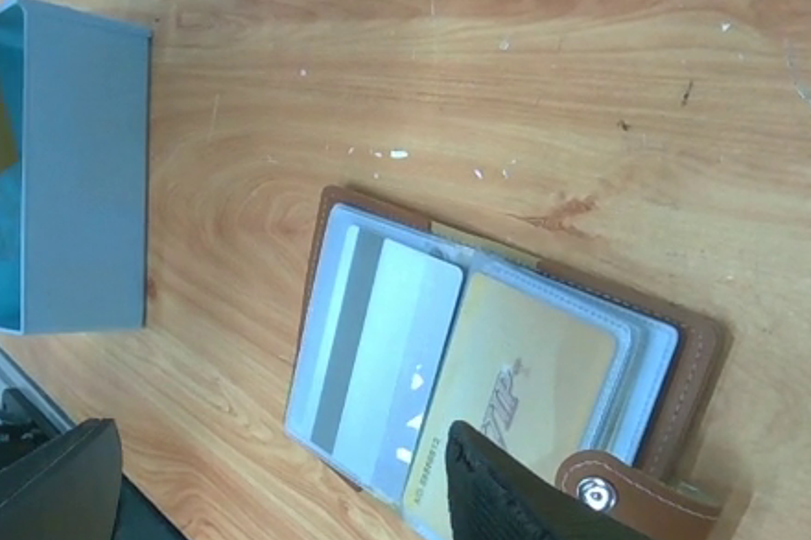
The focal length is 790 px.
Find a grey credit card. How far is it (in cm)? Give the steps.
Location: (386, 288)
Edge pixels: (336, 467), (399, 242)
Size in the image = sqrt((399 - 336)^2 + (467 - 242)^2) = 234 px
Actual size: about 8.8 cm
Distance from the camera = focal length * actual size / size in the image = 790 * 8.8 / 234 = 29.7 cm
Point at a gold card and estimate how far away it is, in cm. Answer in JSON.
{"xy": [528, 358], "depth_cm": 22.8}
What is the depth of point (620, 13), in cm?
21.7
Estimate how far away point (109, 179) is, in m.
0.421
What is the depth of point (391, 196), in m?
0.289
